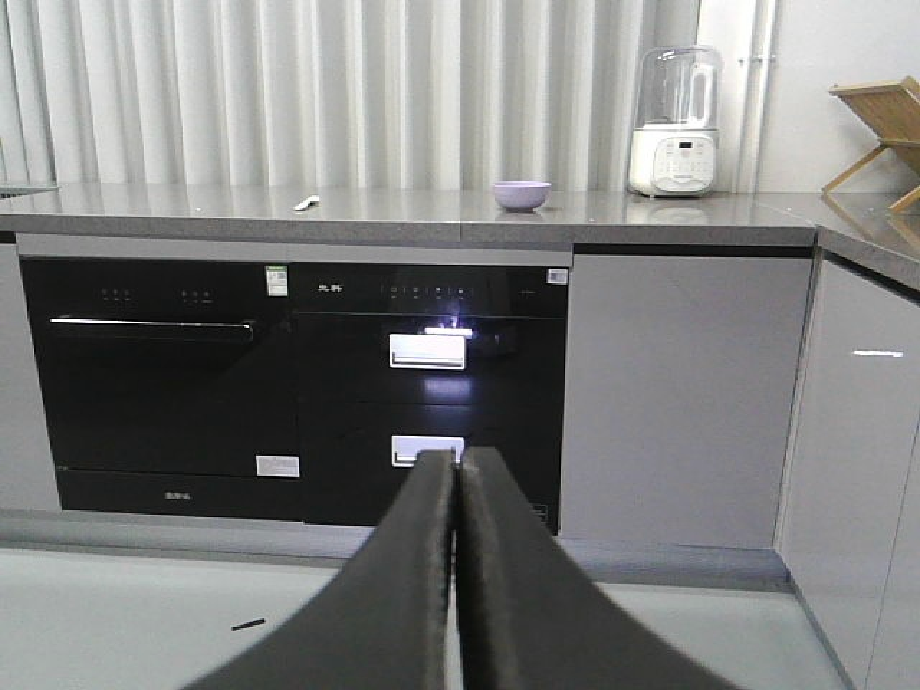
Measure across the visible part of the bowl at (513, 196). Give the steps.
Real size: about 11.0 cm
Edge pixels: (495, 196), (546, 196)
Size in pixels = 546 - 495 = 51 px
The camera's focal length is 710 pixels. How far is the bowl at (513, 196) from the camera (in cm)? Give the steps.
Distance = focal length * real size / size in pixels = 710 * 11.0 / 51 = 153.1 cm
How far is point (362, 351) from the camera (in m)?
1.516
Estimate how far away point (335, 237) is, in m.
1.438
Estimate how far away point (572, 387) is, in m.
1.497
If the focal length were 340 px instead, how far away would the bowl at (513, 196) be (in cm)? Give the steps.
Distance = focal length * real size / size in pixels = 340 * 11.0 / 51 = 73.3 cm
